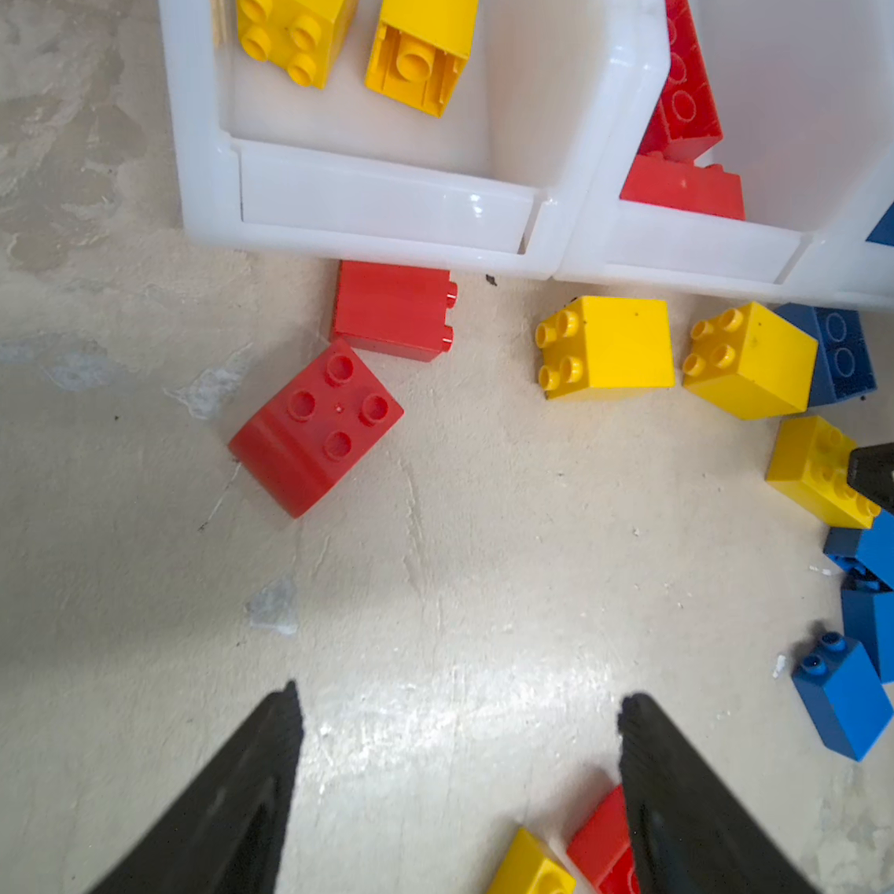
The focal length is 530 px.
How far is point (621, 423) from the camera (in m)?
0.23
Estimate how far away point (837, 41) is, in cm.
20.3
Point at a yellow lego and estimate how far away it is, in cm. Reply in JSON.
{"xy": [422, 41], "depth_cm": 17.6}
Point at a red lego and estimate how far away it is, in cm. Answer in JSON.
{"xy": [323, 421], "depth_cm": 16.6}
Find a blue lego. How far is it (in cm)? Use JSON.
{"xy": [836, 680], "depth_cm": 23.1}
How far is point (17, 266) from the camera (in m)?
0.16
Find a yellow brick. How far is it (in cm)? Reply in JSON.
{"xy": [748, 369], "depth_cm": 21.1}
